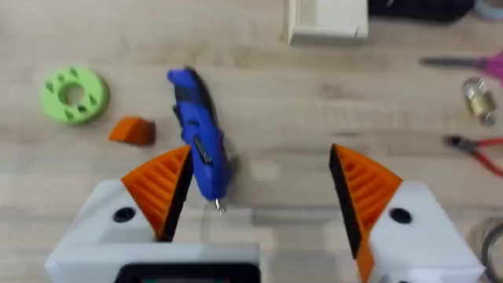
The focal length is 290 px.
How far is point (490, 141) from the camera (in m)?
0.46
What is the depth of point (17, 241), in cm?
41.0
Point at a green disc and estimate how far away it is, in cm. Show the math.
Pixel: (74, 77)
Edges: (75, 67), (75, 123)
Size in the image = 123 - 67 = 56 px
True size ≈ 8.5 cm
Depth = focal length · true size / size in the image = 290 · 8.5 / 56 = 44.0 cm
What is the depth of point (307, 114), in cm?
45.5
